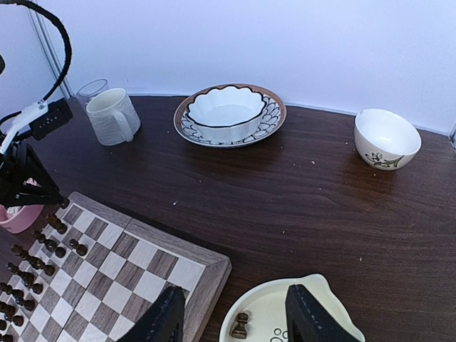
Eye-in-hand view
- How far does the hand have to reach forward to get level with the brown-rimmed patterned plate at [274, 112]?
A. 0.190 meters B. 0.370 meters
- B
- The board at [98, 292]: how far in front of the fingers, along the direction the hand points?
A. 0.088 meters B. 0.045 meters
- A
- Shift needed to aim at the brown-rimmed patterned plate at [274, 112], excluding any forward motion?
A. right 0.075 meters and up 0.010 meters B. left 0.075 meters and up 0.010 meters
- A
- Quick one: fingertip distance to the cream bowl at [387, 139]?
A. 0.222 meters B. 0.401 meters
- B
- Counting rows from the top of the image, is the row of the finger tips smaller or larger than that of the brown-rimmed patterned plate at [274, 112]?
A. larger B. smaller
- A
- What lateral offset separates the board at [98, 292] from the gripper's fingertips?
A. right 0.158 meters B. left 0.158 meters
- B
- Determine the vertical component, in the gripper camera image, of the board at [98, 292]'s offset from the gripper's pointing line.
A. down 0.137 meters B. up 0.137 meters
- A
